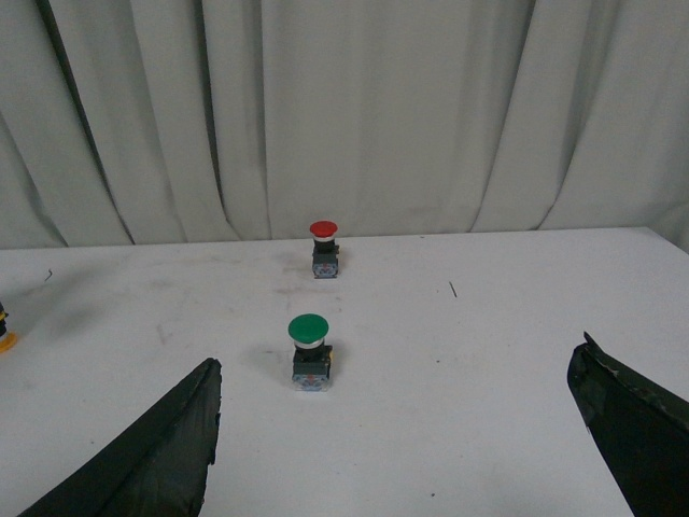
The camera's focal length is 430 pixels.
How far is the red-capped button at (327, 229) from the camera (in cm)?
57.3
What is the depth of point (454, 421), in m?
0.395
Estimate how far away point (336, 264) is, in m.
0.598
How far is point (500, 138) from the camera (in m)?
0.611
